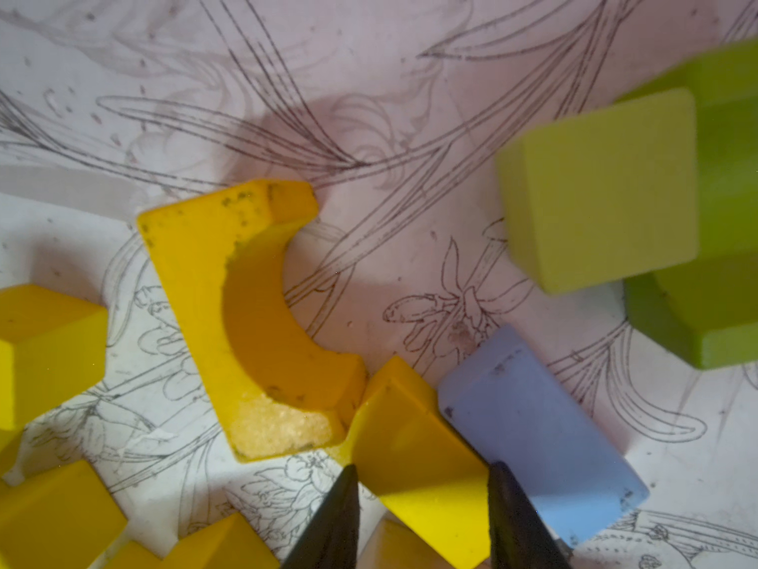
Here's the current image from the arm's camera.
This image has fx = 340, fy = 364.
1. If the picture loses rows of pixels from its top, does the yellow wedge outlast the yellow arch block at 258,320?
[A] yes
[B] no
A
2. If the image were rotated 90 degrees counterclockwise, would the pale blue block at 537,430 be above or below the yellow arch block at 258,320?
[A] above
[B] below
A
3. Suppose you stand behind the camera facing the same way. Which shoulder, right or left, is the yellow arch block at 258,320 closer to?
[A] left
[B] right
A
4. A curtain is lowered over the photo from its top edge. Which of the yellow wedge or the yellow arch block at 258,320 gets covered first?
[A] the yellow wedge
[B] the yellow arch block
B
5. An arm moving in from the image's right side grabs the first object it reaches horizontally. Which is it, the pale blue block at 537,430 or the yellow wedge?
[A] the pale blue block
[B] the yellow wedge
A
